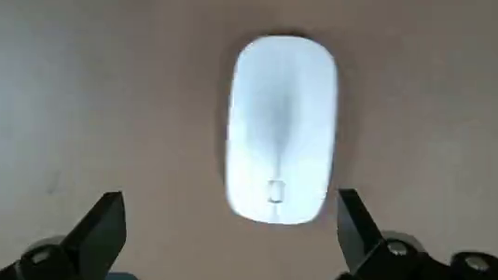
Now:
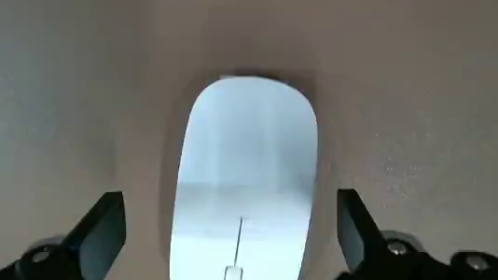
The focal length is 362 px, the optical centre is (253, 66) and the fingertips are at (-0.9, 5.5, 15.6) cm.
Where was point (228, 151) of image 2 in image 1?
[265, 109]
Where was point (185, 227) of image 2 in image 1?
[235, 174]
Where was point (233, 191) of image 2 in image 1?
[269, 146]
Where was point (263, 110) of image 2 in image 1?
[292, 68]
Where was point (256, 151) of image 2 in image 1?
[287, 108]
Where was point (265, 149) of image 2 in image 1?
[294, 105]
